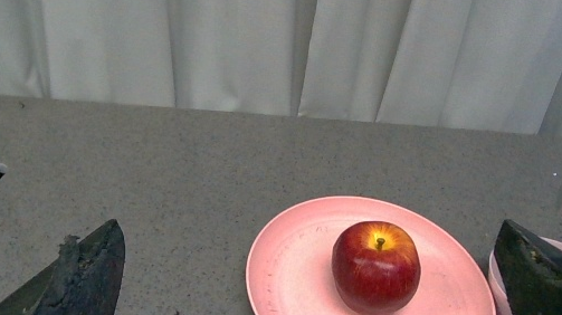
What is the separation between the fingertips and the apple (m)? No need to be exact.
about 0.29 m
